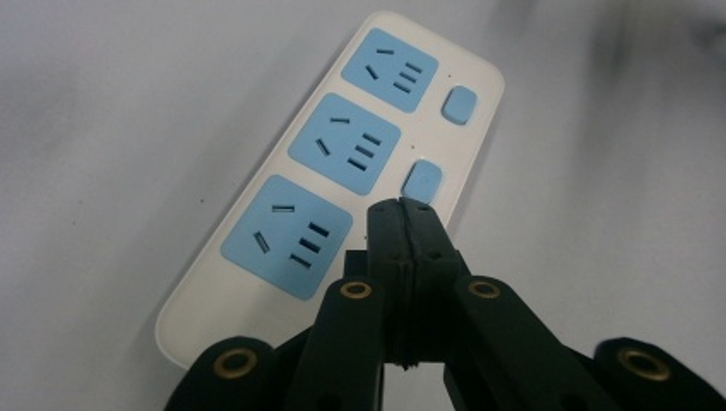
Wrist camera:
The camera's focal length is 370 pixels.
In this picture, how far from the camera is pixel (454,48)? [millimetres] around 169 mm
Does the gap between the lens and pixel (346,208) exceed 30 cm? no
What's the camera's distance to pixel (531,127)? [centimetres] around 19.8 cm
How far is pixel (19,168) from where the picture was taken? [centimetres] around 14.9 cm
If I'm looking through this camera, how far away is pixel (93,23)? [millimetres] around 176 mm
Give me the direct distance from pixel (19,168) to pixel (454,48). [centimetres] around 19.0 cm
